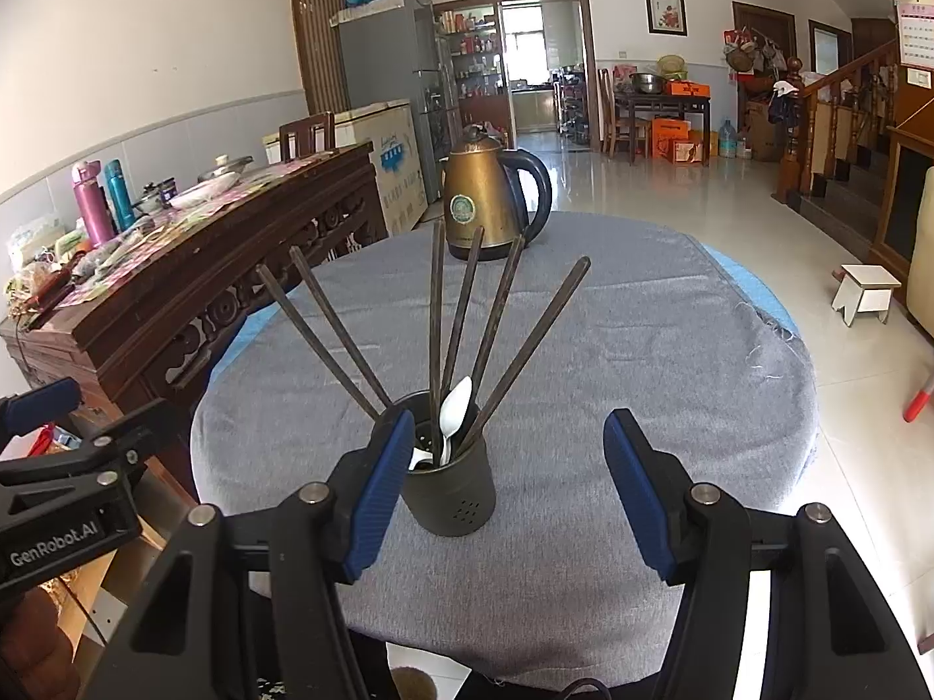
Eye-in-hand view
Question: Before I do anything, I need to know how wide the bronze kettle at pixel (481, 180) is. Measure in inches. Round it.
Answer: 8 in

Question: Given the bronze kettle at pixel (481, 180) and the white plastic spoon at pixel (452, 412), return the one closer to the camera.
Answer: the white plastic spoon

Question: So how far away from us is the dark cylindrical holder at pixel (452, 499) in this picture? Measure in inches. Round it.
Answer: 10 in

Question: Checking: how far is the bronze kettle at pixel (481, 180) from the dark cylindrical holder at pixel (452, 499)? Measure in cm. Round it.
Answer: 55 cm

